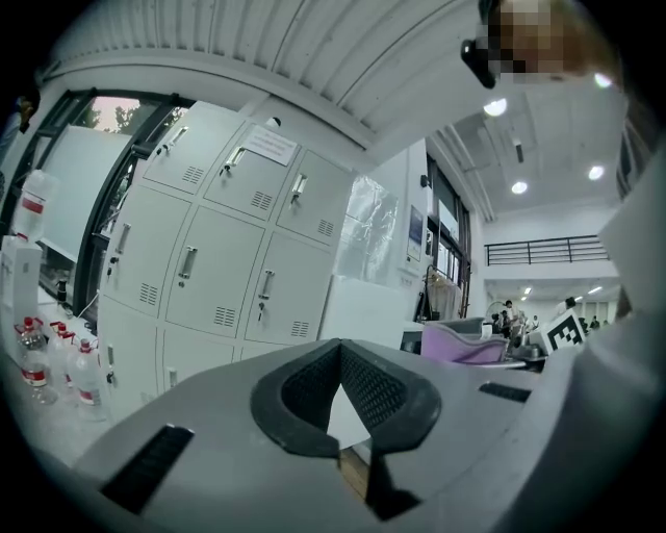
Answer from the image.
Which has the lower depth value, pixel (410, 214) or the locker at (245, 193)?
The locker at (245, 193).
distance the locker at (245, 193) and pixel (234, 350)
23.0 inches.
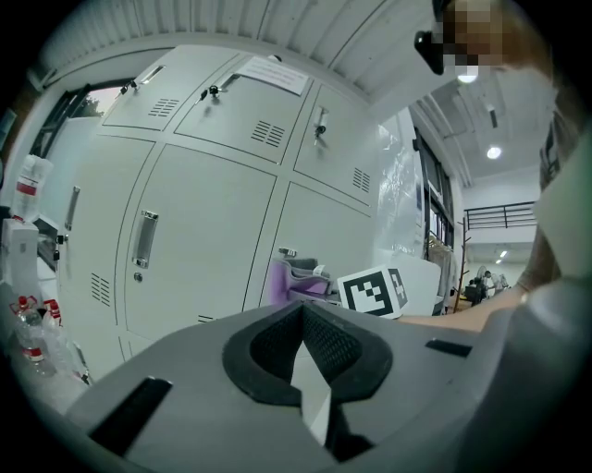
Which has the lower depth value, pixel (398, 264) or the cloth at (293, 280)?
The cloth at (293, 280).
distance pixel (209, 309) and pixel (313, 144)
17.7 inches.
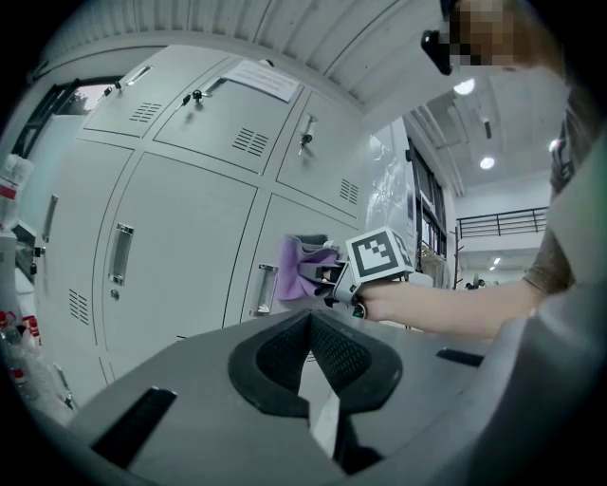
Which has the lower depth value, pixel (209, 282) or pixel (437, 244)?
Pixel (209, 282).
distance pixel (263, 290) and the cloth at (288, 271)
2.5 inches.
